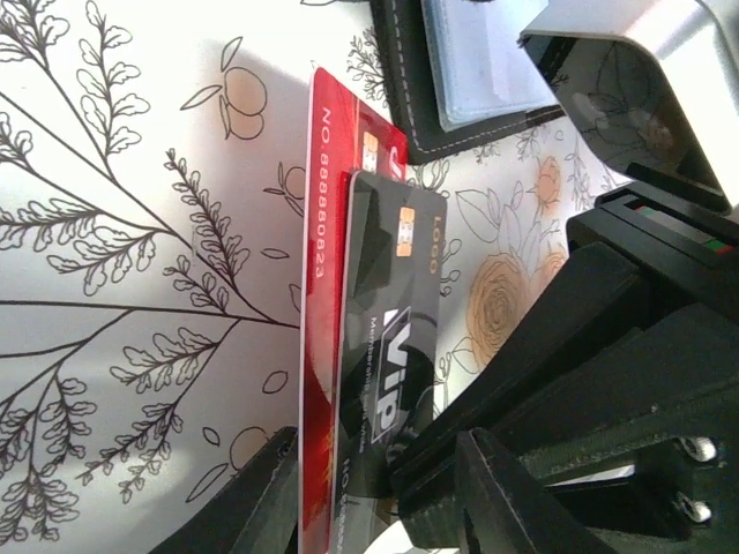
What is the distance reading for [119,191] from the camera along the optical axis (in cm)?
8.1

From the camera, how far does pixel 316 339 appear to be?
0.082 meters

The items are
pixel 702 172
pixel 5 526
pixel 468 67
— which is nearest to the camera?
pixel 5 526

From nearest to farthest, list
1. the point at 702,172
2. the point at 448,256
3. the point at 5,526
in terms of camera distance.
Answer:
the point at 5,526 → the point at 702,172 → the point at 448,256

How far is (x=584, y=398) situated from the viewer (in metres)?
0.101

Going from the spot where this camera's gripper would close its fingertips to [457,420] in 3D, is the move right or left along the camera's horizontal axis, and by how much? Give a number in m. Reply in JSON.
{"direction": "right", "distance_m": 0.017}

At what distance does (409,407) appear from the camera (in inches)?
4.97

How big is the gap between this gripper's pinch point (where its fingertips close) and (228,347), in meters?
0.037

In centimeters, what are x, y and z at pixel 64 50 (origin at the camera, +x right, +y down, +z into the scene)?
(-4.5, -3.4, 7.4)

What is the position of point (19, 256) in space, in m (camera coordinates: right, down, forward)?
(-0.050, -0.003, 0.072)

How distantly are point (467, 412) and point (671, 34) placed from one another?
0.275 ft

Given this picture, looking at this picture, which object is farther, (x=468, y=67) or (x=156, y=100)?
(x=468, y=67)

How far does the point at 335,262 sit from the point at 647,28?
60 millimetres

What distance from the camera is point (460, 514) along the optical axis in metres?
0.109

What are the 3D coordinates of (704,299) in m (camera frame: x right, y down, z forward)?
(0.068, 0.005, 0.100)

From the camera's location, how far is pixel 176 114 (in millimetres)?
86

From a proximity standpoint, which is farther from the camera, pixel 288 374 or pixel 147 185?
pixel 288 374

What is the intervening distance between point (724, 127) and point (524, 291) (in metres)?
0.102

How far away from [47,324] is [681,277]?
120 millimetres

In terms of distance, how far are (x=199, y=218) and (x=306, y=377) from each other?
0.035m

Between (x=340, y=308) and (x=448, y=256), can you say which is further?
(x=448, y=256)

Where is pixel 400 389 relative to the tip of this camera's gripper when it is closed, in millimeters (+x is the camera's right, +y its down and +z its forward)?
(4, -7, 25)

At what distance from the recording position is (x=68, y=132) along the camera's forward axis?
75mm

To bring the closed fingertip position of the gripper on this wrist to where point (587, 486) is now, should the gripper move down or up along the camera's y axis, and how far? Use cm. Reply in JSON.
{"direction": "down", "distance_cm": 2.0}

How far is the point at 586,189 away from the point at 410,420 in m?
0.138

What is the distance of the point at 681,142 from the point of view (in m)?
0.093

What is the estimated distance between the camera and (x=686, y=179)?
10.3 cm
